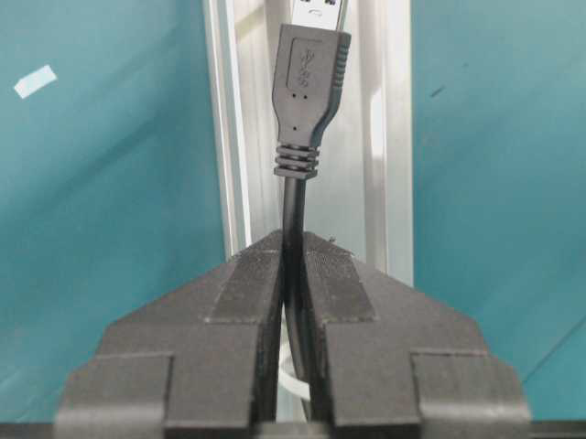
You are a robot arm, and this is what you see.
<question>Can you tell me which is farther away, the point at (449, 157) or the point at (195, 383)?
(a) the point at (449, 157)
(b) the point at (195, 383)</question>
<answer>a</answer>
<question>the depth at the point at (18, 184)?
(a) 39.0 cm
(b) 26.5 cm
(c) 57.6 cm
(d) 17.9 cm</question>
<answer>d</answer>
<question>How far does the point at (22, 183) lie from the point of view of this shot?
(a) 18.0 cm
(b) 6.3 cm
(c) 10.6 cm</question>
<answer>a</answer>
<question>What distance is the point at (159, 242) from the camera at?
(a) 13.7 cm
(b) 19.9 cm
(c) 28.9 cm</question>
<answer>b</answer>
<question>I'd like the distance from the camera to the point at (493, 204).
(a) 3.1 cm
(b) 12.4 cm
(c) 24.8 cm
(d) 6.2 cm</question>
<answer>c</answer>
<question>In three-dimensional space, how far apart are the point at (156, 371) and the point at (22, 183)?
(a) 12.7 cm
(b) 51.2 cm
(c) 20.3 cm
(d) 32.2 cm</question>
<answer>a</answer>
